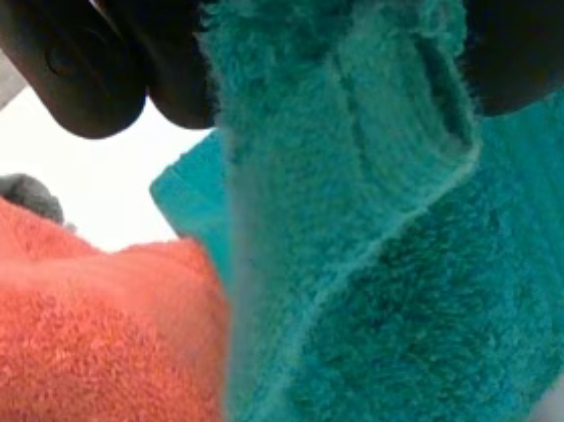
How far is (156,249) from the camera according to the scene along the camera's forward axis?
0.886 ft

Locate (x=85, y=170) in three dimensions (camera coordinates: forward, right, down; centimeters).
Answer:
(51.0, -12.6, -2.7)

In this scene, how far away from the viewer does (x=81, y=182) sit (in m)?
0.502

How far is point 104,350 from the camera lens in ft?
0.755

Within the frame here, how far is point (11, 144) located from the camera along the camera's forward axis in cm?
58.3

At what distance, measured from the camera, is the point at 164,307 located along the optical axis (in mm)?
248

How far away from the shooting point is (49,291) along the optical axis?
9.15 inches

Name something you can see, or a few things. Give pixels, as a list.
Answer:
- green towel [447, 313]

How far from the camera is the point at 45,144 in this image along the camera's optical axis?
557 mm

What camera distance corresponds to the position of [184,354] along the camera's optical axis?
0.244 m

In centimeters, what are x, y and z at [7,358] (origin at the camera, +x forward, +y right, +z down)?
(21.8, -7.4, 3.9)
